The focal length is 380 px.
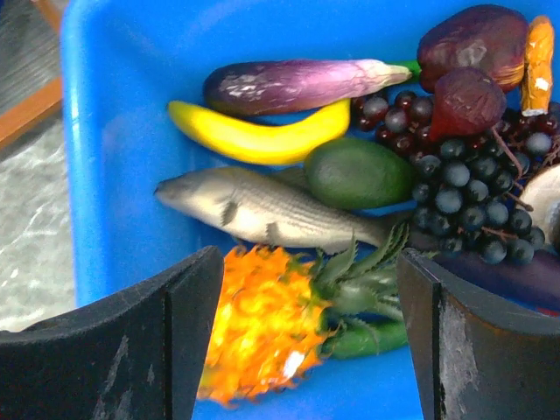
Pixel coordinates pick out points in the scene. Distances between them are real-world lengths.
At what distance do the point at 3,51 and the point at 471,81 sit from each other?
16.53 inches

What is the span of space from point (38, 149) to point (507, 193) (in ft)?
1.330

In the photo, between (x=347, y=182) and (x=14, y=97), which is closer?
(x=347, y=182)

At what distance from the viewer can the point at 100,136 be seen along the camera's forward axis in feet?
0.783

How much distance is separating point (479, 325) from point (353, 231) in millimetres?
212

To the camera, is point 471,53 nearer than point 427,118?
Yes

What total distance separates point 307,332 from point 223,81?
0.206 meters

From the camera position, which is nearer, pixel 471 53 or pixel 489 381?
pixel 489 381

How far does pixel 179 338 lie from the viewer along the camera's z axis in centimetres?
11.1

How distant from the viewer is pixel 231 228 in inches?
11.63

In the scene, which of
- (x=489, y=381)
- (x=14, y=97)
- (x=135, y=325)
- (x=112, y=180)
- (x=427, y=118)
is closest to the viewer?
(x=489, y=381)

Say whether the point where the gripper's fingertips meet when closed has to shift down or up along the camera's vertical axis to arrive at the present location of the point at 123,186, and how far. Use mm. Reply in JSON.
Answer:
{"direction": "up", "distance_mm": 33}

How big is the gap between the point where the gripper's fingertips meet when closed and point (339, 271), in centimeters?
12.2

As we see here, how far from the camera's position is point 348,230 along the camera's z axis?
12.15 inches

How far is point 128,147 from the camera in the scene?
0.267 metres

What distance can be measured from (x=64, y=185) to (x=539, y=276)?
1.308ft

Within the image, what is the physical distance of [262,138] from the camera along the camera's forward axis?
0.316 metres

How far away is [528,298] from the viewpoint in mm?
254

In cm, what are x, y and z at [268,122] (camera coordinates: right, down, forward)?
(-0.9, -7.6, 33.2)

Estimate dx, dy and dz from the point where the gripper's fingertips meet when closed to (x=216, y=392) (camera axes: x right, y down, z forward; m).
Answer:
(-0.049, 0.093, 0.086)

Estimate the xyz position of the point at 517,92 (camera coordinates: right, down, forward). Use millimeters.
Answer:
(207, -103, 308)

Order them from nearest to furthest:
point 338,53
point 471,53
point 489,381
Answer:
point 489,381
point 471,53
point 338,53

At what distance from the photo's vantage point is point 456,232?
258 mm

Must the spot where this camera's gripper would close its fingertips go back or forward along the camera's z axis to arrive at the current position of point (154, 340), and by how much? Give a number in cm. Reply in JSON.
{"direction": "back", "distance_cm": 5.3}

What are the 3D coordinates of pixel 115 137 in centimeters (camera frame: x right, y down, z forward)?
(-10.4, -4.6, 25.5)

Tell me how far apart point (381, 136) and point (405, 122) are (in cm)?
2.6

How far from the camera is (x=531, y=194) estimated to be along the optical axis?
269mm
